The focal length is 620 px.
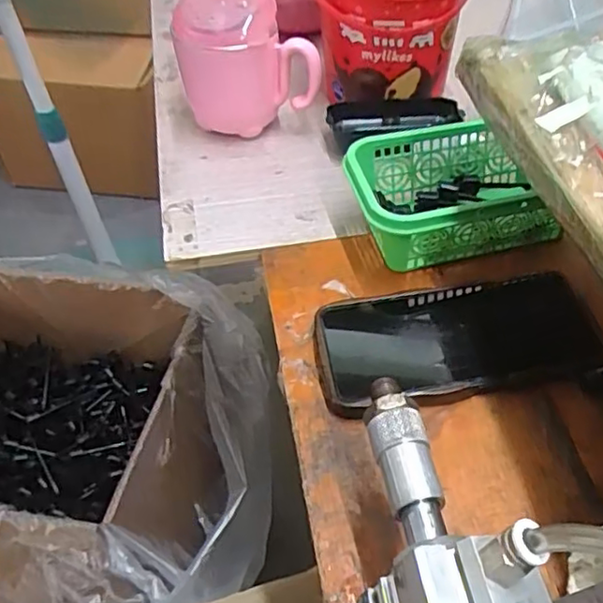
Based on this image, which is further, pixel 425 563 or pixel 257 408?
pixel 257 408

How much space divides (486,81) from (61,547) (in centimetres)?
55.1

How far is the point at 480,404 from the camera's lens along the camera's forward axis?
0.338 m

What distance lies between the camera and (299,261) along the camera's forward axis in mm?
430

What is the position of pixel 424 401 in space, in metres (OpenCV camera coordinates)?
(0.070, 0.056, 0.340)

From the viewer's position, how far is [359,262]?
42.0cm

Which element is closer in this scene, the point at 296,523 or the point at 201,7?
the point at 201,7

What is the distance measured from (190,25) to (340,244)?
0.201 m

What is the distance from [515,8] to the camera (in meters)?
0.407

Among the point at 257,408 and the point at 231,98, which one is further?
the point at 257,408

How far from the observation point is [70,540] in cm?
59.8

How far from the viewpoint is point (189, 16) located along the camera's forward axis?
0.483 metres

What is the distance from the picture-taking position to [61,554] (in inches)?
24.05

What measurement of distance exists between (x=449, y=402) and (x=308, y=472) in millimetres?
88

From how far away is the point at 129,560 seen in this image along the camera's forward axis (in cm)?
59.5

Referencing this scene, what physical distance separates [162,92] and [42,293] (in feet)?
1.211

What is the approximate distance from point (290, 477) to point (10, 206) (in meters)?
1.325

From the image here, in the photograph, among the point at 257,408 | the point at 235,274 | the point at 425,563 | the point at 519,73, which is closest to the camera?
the point at 425,563

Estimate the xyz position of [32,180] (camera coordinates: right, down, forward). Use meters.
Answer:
(-0.664, -0.302, 1.697)

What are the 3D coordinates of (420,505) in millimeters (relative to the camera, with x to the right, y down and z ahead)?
(46, 78, 229)

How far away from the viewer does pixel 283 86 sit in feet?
1.680

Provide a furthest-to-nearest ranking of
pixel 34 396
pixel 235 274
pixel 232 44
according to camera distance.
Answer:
pixel 235 274
pixel 34 396
pixel 232 44

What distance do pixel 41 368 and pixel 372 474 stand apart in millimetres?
679
